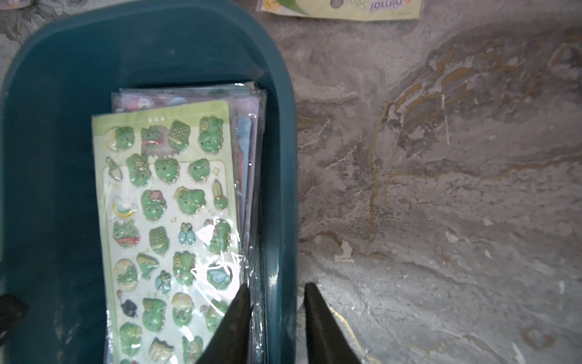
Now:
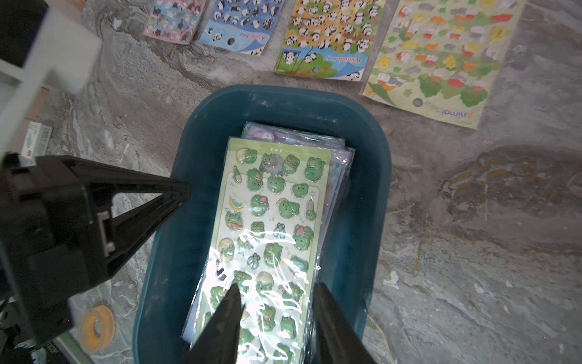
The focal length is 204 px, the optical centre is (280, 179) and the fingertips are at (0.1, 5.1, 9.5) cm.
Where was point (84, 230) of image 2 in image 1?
out of view
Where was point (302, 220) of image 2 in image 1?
[212, 212]
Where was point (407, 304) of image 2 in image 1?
[368, 278]
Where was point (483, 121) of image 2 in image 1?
[427, 5]
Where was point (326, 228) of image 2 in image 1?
[248, 213]
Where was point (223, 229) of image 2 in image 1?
[115, 248]
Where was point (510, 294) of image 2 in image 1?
[490, 235]
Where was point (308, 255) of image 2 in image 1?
[228, 258]
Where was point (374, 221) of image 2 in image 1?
[281, 191]
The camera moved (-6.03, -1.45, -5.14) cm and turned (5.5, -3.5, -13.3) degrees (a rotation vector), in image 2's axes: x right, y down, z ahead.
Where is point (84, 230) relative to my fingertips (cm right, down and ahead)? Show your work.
Match in image 1: out of view, so can't triangulate
Depth ~ 10.7 cm
Right of the camera ~ -10.3 cm
Down from the camera ~ 2.5 cm
From the fingertips = (right, down, depth) - fingertips = (-10.3, 2.5, 10.7) - (0.1, 5.1, 9.5) = (-10.4, -2.6, 1.2) cm
Between the fingers? no
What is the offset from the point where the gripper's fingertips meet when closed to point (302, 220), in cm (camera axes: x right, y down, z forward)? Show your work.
Match in image 1: (212, 212)
Lens distortion: small
With the camera's turn undone = (212, 212) rotated by (-5.5, 3.5, 13.3) degrees = (217, 216)
Disparity in x = 217 - 302 = -85 px
Pixels from centre = 217 - 280 = -63 px
Depth = (focal length * move right - pixels from centre * move ahead) / disparity = (204 * (-6.03) - (-63) * (-5.14)) / (-85) = (-1230.12 - 323.82) / (-85) = -1553.94 / (-85) = 18.3 cm
Right of the camera ~ 2.0 cm
Down from the camera ~ 3.4 cm
From the fingertips = (right, down, depth) - fingertips = (2.0, 3.4, 18.3) - (0.1, 5.1, 9.5) = (1.9, -1.7, 8.8) cm
Between the fingers? no
